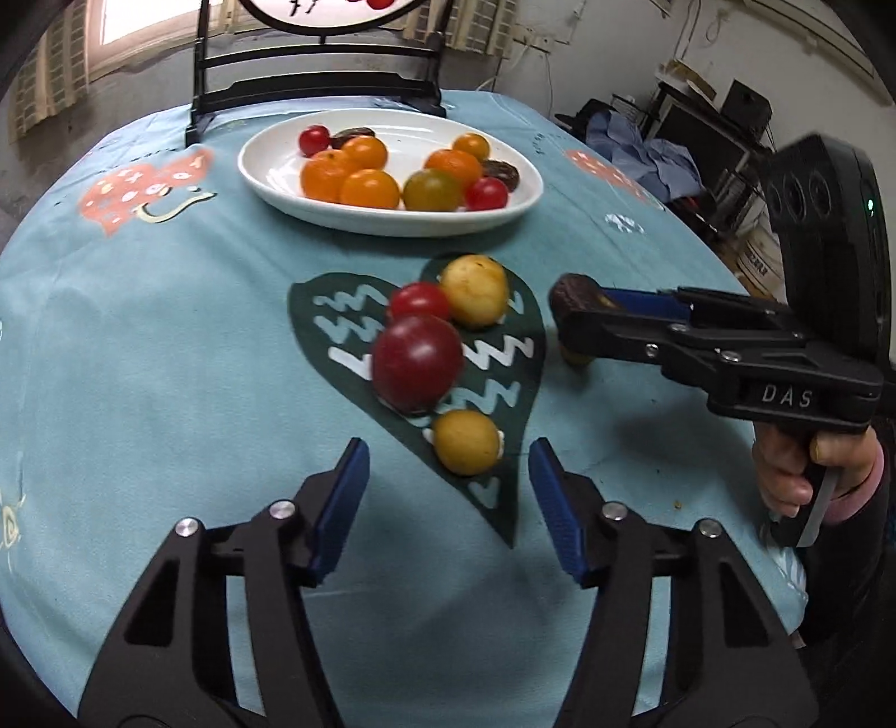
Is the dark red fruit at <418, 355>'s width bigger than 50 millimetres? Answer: No
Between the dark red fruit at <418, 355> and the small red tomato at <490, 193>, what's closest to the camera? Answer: dark red fruit
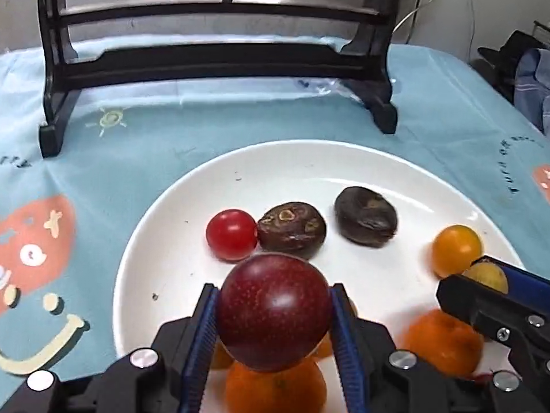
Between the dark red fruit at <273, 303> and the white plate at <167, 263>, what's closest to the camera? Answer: dark red fruit
